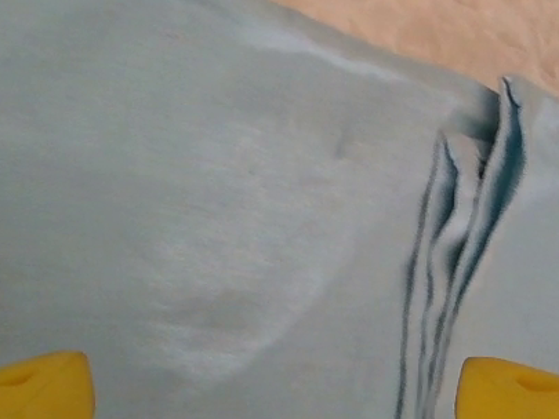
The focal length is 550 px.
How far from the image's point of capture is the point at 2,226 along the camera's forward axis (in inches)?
7.55

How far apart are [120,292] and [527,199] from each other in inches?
9.01

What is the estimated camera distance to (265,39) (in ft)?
0.796

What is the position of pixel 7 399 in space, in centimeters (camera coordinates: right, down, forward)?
(-3.7, 2.6, 7.4)

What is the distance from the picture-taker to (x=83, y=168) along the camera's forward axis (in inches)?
8.08

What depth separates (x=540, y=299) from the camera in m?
0.309

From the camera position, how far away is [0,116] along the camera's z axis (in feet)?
0.635

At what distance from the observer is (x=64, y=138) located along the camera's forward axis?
0.203 m

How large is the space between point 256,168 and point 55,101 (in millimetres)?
85

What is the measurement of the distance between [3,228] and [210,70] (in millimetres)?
103

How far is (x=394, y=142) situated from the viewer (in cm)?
27.1

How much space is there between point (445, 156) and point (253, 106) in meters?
0.110

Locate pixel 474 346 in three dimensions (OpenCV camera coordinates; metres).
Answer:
(0.100, 0.071, 0.285)

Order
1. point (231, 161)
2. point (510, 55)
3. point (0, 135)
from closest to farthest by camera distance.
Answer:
1. point (0, 135)
2. point (231, 161)
3. point (510, 55)

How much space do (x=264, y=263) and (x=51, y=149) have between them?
9.7 centimetres

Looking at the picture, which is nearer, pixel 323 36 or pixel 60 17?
pixel 60 17

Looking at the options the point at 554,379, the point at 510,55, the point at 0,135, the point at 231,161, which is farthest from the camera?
the point at 510,55

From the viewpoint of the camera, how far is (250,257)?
0.765 feet

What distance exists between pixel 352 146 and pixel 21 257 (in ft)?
0.496

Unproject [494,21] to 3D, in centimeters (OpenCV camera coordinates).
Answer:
(12.4, -10.9, 30.9)

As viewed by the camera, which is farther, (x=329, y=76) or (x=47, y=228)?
(x=329, y=76)

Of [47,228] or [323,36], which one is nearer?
[47,228]

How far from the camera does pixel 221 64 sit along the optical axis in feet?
0.763
